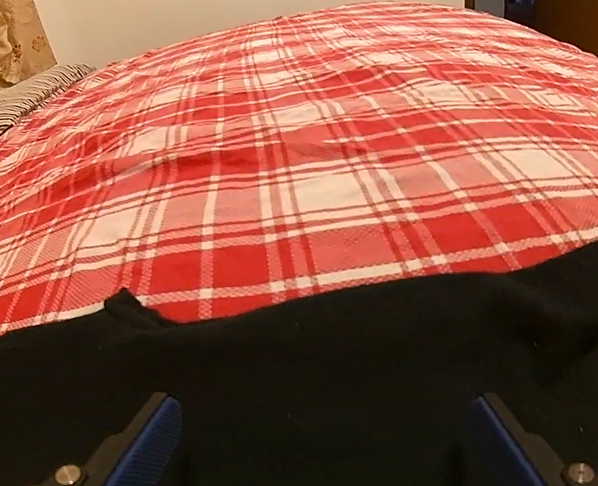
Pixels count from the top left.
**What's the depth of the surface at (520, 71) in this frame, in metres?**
Around 0.434m.

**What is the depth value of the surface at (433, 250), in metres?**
Around 0.192m.

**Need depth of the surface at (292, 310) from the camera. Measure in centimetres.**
Around 14.7cm.

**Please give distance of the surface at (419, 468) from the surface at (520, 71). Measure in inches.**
Around 21.8in.

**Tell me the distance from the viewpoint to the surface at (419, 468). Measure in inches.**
Around 4.1in.

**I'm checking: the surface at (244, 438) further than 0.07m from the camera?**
Yes.

